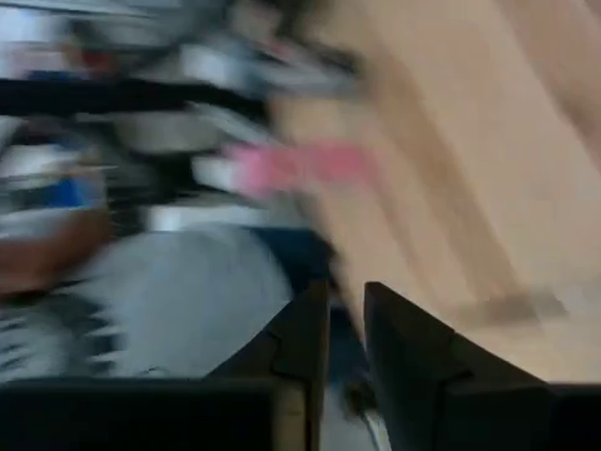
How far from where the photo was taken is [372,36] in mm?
413

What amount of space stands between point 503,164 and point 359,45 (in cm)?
21.2

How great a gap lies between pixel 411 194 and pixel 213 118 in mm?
308

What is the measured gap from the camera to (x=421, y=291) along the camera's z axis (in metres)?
0.406

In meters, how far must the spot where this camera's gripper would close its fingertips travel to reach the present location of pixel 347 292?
0.426

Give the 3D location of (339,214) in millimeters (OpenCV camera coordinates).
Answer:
(50, -13, 515)

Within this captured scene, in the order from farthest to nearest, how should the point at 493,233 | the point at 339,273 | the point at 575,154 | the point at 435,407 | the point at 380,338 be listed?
the point at 339,273 → the point at 493,233 → the point at 575,154 → the point at 380,338 → the point at 435,407

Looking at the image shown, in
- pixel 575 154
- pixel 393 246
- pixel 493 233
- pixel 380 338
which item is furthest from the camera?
pixel 393 246

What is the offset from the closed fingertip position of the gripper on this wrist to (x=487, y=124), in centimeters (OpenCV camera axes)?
(13.3, -9.8, 20.5)

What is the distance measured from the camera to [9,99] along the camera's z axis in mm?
458

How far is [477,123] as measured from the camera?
0.322m

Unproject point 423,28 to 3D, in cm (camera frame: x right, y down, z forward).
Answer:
(10.8, -17.3, 35.4)

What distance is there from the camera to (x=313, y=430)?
6.9 cm

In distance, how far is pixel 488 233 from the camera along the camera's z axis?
32.7cm

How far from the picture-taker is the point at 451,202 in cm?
35.6

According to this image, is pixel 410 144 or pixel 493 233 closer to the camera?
pixel 493 233

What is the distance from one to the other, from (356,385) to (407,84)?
0.339 metres

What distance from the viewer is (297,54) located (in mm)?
390

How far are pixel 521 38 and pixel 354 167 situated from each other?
0.656 feet

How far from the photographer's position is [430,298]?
397 mm

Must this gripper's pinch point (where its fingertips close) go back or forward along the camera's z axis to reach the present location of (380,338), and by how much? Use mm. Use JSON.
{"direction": "back", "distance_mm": 21}

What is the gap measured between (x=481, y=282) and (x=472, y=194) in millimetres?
74

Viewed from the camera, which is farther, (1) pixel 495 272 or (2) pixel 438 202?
(2) pixel 438 202

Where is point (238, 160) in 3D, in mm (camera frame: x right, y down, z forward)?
(-59, -62, 395)

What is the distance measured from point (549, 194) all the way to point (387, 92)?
0.622ft

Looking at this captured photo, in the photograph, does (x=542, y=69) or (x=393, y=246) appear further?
(x=393, y=246)

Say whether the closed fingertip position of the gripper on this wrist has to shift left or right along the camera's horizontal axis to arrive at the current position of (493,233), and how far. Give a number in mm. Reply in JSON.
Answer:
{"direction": "right", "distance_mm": 142}
